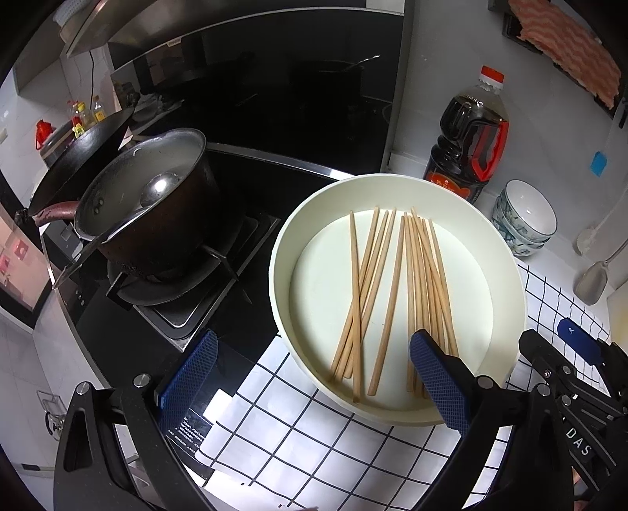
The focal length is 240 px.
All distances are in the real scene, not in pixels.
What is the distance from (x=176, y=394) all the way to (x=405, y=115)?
0.46 metres

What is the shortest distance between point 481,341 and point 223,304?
0.33 metres

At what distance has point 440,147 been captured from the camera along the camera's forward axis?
0.28m

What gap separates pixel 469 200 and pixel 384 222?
14.1 cm

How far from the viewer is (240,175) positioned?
43.0cm

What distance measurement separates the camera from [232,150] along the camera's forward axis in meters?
0.47

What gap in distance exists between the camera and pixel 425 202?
30.7cm

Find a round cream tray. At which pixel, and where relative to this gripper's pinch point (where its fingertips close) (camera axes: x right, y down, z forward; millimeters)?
(506, 271), offset (241, -24, 100)

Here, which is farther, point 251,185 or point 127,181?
point 251,185

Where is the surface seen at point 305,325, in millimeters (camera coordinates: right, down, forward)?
(-9, 67, 253)

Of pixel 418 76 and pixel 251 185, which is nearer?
pixel 418 76

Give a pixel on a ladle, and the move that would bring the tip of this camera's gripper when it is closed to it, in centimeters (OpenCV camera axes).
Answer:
[157,188], offset (-23.1, -14.4, 16.1)

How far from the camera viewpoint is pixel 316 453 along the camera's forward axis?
0.20m

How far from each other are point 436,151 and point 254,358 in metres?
0.36

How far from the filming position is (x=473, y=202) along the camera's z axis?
303mm

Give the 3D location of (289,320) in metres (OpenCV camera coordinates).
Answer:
(-0.026, 0.060, 0.249)

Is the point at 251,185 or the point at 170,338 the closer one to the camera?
the point at 170,338

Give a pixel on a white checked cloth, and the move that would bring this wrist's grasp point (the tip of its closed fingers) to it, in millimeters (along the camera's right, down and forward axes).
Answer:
(298,432), offset (-16, 144, 78)

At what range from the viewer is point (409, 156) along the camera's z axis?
0.40m

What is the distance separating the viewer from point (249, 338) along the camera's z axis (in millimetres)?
270
